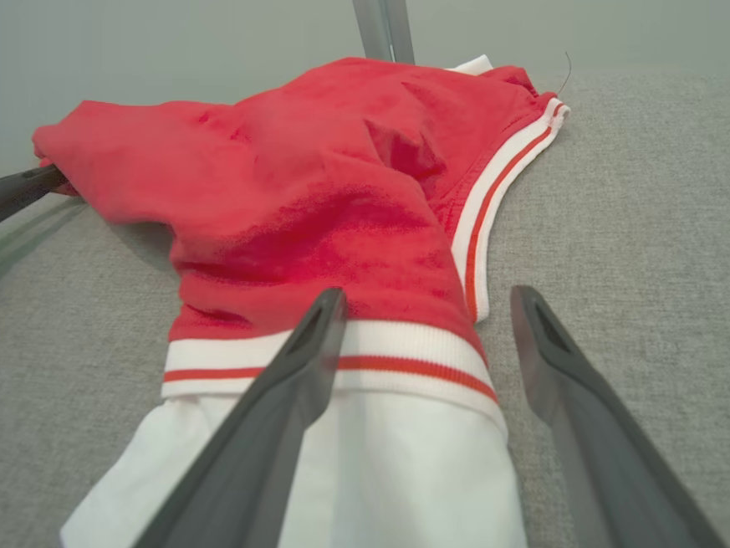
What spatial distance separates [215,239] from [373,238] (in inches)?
2.34

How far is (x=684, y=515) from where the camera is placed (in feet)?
0.168

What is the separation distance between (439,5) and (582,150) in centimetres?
42.0

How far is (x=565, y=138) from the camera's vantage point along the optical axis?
210 millimetres

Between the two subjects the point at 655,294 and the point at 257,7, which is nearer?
the point at 655,294

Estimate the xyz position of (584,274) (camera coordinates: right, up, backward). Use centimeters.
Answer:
(8.3, 0.0, -14.6)

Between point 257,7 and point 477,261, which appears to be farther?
point 257,7

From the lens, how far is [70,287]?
0.220 meters

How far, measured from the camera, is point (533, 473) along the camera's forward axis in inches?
4.30

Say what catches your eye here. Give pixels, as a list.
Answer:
- white panel [395, 469]

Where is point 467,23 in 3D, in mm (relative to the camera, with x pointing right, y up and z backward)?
(133, 328, -517)

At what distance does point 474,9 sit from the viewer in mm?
502

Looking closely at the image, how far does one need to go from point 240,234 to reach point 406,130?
0.276ft

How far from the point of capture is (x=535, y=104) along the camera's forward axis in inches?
8.49

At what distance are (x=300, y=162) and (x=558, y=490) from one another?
0.136 meters

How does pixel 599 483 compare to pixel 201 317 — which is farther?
pixel 201 317

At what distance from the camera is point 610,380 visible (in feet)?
0.389

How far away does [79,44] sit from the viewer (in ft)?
2.206
